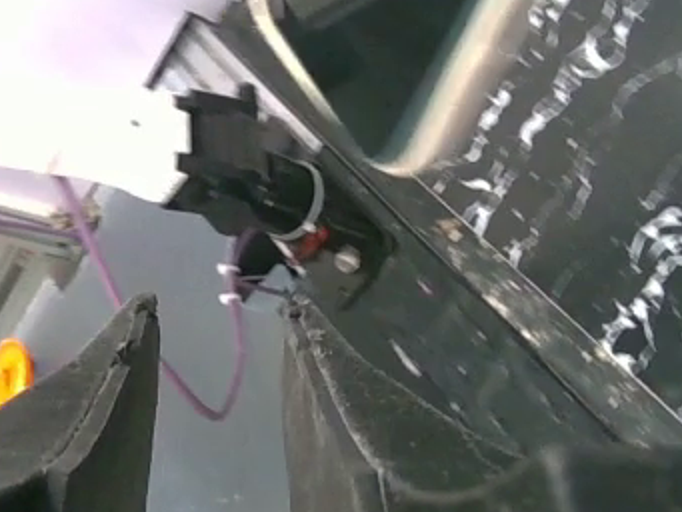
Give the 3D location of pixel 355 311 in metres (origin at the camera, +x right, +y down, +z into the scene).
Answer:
(0.009, 0.040, 0.593)

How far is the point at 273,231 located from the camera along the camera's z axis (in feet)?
2.01

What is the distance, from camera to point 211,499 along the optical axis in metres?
0.65

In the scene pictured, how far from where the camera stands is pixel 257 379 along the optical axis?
0.64m

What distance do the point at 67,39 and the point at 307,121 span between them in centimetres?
28.2

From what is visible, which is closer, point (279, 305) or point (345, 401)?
point (345, 401)

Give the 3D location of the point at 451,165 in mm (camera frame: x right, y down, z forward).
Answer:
(75, -64, 561)

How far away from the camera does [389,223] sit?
59.3cm

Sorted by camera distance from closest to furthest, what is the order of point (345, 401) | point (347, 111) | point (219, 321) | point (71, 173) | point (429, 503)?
1. point (429, 503)
2. point (345, 401)
3. point (347, 111)
4. point (71, 173)
5. point (219, 321)

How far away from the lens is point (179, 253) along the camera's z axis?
750mm

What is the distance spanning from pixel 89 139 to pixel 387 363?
255mm

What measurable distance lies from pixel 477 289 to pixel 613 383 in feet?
0.34

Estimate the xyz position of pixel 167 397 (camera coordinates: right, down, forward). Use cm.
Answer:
(-16.1, 13.0, 71.7)

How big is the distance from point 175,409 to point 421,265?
28.2cm

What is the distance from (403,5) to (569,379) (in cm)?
35.7

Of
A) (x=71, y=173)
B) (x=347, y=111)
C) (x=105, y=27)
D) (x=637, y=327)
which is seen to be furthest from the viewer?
(x=105, y=27)

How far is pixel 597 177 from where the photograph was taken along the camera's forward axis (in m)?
0.49

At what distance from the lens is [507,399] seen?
1.645ft

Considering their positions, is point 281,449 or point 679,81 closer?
point 679,81

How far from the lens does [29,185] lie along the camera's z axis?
83.7cm

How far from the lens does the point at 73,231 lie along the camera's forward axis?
2.895 ft

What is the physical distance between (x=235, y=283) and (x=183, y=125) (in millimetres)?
193
